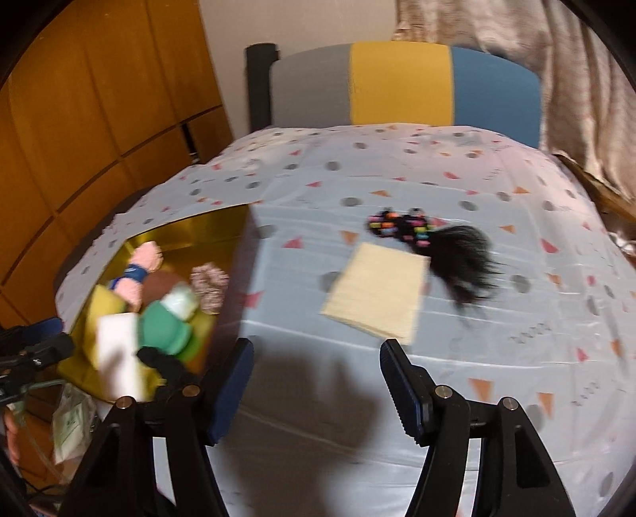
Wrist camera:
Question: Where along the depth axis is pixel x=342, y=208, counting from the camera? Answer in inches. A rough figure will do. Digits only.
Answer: 14

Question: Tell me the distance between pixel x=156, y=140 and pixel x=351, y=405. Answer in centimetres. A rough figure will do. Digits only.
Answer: 131

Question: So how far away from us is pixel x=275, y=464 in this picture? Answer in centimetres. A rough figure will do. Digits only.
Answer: 15

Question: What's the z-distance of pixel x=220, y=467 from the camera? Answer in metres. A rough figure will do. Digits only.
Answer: 0.15

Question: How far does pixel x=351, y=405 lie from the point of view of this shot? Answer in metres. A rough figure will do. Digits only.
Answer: 0.18

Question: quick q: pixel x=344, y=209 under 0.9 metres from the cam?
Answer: yes

